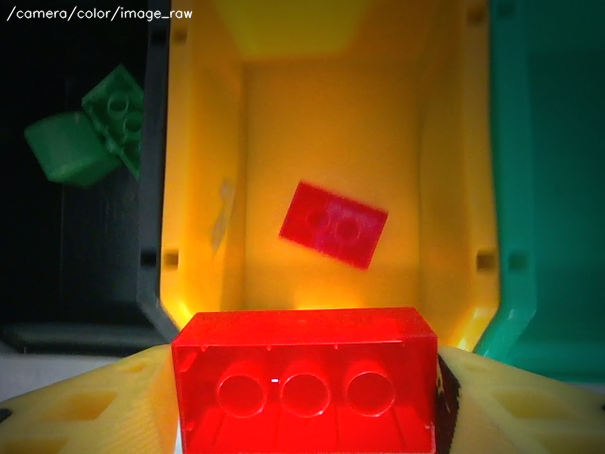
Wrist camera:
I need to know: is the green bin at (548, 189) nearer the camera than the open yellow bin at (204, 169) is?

No

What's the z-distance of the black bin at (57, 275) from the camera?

233 millimeters

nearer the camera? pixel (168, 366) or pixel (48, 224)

Pixel (168, 366)

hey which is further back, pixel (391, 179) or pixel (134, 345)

Pixel (391, 179)

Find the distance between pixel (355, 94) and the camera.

212 millimeters

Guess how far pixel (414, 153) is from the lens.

207 millimeters

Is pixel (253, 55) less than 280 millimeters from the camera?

Yes

